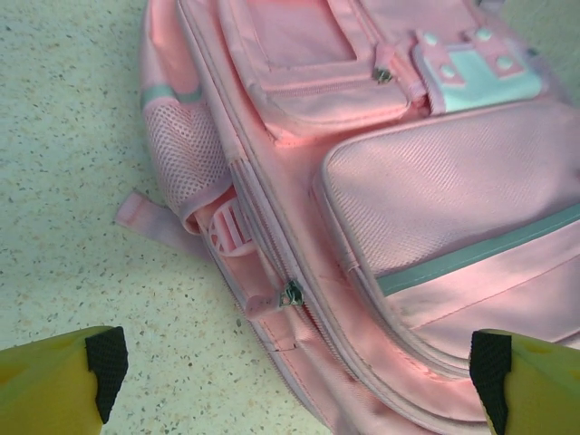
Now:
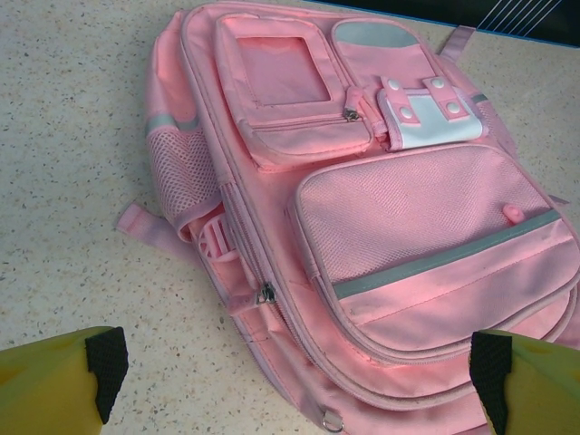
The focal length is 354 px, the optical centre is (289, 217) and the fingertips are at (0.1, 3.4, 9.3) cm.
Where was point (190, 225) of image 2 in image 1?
[197, 214]
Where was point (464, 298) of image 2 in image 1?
[547, 288]
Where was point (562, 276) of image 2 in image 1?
out of view
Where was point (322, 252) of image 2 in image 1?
[359, 237]
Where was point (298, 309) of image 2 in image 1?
[333, 311]
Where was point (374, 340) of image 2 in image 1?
[435, 347]
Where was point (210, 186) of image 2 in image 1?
[218, 166]
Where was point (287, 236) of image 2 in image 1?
[314, 220]
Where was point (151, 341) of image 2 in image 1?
[159, 349]
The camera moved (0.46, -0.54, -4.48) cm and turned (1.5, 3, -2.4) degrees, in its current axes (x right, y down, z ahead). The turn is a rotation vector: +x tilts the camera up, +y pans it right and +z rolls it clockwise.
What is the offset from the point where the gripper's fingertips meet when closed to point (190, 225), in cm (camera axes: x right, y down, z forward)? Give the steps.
Match in image 1: (197, 214)
Lens distortion: small
With the camera's turn undone = (197, 214) rotated by (-1.5, -3, 2.4) degrees = (177, 219)
Disparity in x = 177 - 190 = -13 px
Pixels from centre = 177 - 289 = -112 px
Depth = (focal length * move right - pixels from centre * move ahead) / disparity = (354 * 0.46 - (-112) * (-4.48)) / (-13) = (162.84 - 501.76) / (-13) = -338.92 / (-13) = 26.1 cm
Right of the camera = (x - centre x) * depth / focal length = (190 - 289) * 26.1 / 354 = -7.3 cm
Down from the camera = (y - centre y) * depth / focal length = (225 - 217) * 26.1 / 354 = 0.6 cm
From the fingertips = (right, down, depth) - fingertips = (-7.3, 0.6, 26.1) - (0.1, 3.4, 9.3) = (-7.4, -2.8, 16.8) cm
Between the fingers? no
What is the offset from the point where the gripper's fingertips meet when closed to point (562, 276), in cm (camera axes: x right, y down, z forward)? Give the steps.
Match in image 1: out of view, so can't triangulate
Estimated depth: about 25.4 cm
Right of the camera: about 19.8 cm
Down from the camera: about 4.4 cm
From the fingertips = (right, down, depth) - fingertips = (19.8, 4.4, 25.4) - (0.1, 3.4, 9.3) = (19.7, 1.0, 16.1) cm
Between the fingers? no
